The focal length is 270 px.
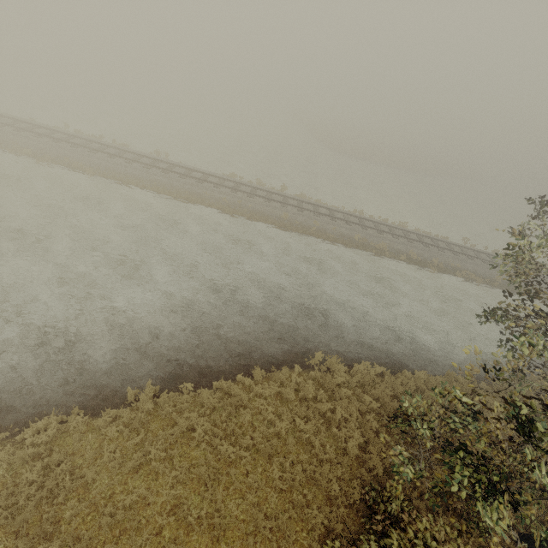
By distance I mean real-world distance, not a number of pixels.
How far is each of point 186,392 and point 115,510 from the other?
3.45 metres

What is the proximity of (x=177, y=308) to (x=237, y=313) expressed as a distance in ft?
9.14

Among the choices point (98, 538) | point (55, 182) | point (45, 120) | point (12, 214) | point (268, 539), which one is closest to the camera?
point (98, 538)

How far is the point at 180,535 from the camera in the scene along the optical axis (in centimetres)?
684

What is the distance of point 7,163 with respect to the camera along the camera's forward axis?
1908 centimetres

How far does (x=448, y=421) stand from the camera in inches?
313

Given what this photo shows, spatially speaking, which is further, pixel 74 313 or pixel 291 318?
pixel 291 318

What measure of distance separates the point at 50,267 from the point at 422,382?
58.5 feet

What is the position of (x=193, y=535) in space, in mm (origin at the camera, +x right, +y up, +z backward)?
(-2013, -6578, -6891)

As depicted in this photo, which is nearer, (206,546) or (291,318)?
(206,546)

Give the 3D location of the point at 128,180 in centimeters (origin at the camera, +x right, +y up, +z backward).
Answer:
(-1096, 704, -2056)

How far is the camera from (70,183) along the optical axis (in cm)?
1905

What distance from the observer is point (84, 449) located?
7645mm

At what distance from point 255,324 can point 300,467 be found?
6139 mm

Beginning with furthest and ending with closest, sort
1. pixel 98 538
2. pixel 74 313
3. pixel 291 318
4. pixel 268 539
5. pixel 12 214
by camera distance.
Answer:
1. pixel 12 214
2. pixel 291 318
3. pixel 74 313
4. pixel 268 539
5. pixel 98 538

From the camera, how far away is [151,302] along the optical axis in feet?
41.4

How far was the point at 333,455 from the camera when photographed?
8.98 meters

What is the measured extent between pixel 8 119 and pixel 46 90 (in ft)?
62.3

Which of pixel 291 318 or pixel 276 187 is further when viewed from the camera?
pixel 276 187
